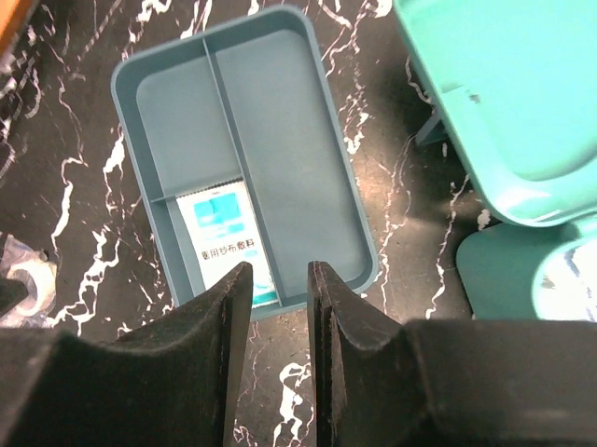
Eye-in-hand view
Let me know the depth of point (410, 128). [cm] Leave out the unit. 28.2
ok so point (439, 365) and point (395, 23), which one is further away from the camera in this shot point (395, 23)
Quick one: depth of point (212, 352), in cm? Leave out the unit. 7.3
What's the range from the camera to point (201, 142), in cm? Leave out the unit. 29.4
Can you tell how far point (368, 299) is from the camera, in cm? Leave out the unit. 29.2
